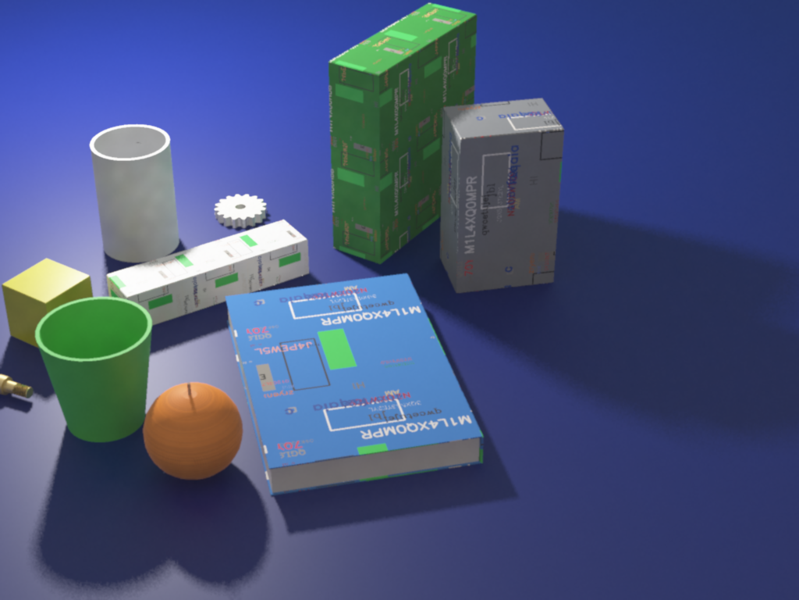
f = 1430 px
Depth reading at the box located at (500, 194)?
approximately 127 cm
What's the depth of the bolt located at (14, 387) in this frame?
approximately 118 cm
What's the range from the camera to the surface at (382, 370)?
approximately 117 cm
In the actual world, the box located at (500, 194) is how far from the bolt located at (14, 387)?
approximately 45 cm
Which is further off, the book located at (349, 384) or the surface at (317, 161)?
the surface at (317, 161)
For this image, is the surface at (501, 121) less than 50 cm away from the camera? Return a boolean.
false
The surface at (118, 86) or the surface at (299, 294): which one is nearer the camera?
the surface at (299, 294)
